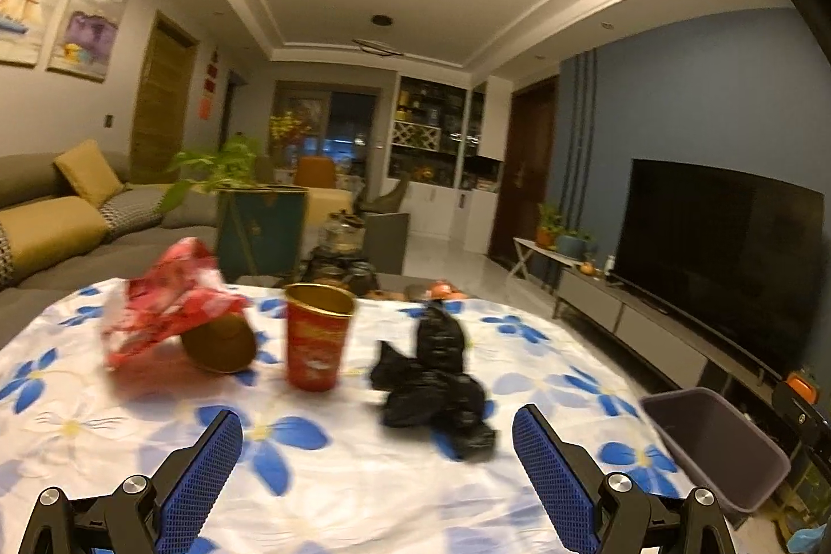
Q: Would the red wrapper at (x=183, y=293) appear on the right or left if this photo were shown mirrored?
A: right
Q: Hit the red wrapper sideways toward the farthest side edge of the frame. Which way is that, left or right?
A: right
